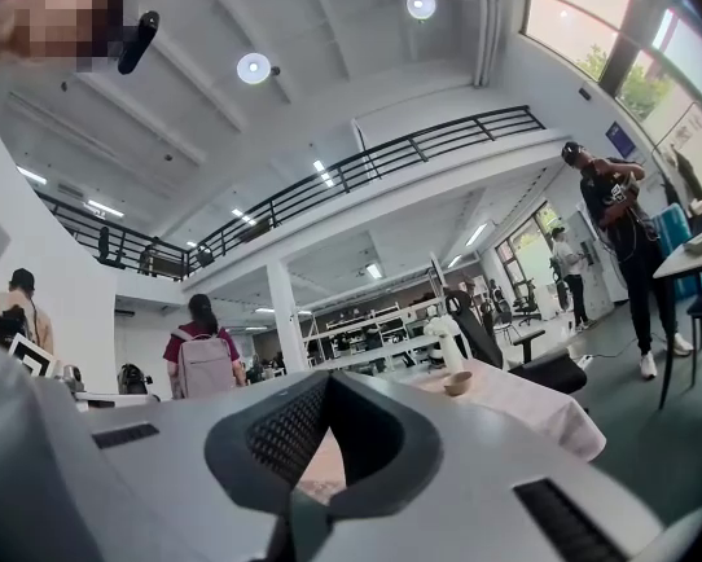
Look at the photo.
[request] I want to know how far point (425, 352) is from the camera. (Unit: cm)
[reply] I'd estimate 270 cm.
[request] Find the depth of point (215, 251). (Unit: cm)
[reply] I'd estimate 372 cm.
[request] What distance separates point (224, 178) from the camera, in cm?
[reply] Somewhere near 378 cm.
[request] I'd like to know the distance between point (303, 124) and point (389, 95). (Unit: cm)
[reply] About 188 cm, straight-line.
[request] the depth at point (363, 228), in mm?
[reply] Close to 2592 mm.
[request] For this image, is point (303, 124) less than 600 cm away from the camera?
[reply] Yes
